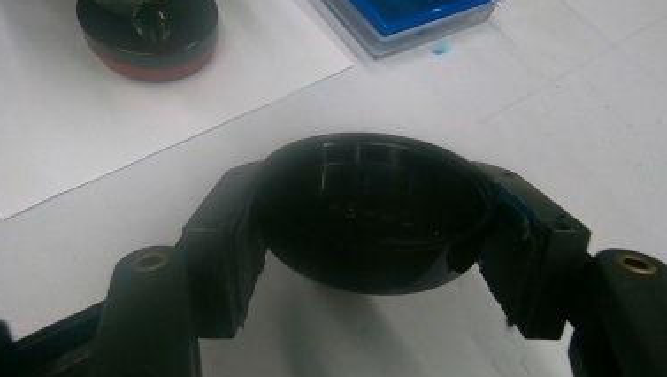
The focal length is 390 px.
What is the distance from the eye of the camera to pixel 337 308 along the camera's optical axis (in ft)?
0.422

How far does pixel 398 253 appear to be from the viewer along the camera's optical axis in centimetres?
7.1

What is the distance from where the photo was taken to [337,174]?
9.8cm

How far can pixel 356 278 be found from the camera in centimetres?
7.5

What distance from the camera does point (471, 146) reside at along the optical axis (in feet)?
0.571

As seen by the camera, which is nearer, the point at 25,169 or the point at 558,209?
the point at 558,209

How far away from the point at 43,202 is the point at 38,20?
0.089 metres

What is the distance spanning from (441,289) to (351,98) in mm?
90

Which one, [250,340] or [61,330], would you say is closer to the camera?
[61,330]

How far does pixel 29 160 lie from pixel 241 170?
92mm

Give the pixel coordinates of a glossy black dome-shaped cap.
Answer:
(372,222)

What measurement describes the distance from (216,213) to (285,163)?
26 mm

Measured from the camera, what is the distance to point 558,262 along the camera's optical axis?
70 mm

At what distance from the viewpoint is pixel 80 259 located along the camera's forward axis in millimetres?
121

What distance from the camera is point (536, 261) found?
0.072 m

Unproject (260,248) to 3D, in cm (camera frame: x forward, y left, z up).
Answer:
(8.7, 1.6, -1.4)

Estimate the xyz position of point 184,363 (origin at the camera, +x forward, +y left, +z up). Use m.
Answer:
(0.048, 0.018, -0.022)
